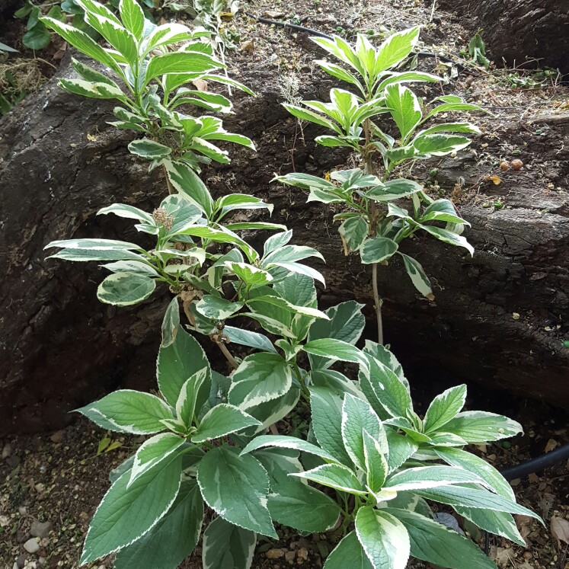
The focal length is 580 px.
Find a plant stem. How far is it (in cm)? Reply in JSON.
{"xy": [372, 233], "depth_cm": 83.4}
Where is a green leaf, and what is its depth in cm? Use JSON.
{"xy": [474, 499], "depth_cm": 57.4}
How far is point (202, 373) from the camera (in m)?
0.690
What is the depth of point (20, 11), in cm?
109.3
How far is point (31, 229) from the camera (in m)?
0.879
